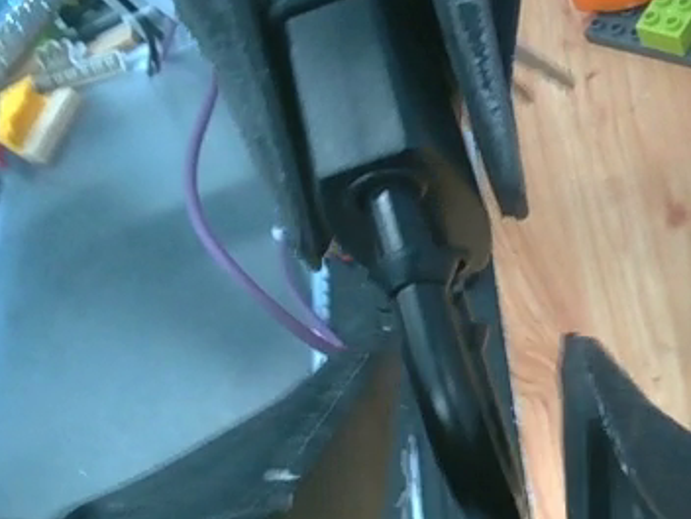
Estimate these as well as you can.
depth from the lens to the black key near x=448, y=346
The black key near x=448, y=346 sits about 11.2 cm away.
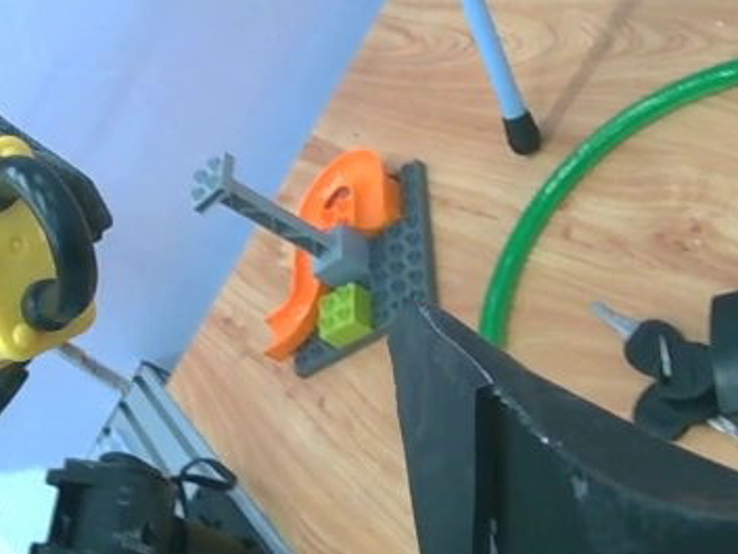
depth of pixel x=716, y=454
Pixel x=716, y=454 sits about 42.4 cm away.
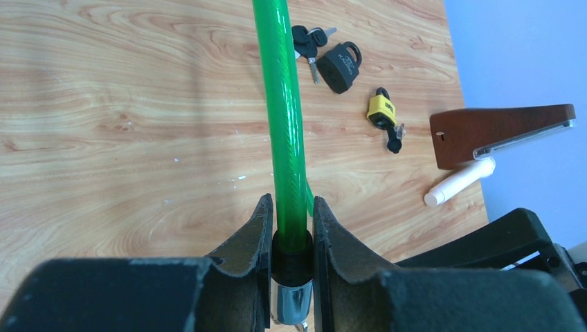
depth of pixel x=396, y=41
Pixel x=396, y=41 sits about 54.5 cm away.
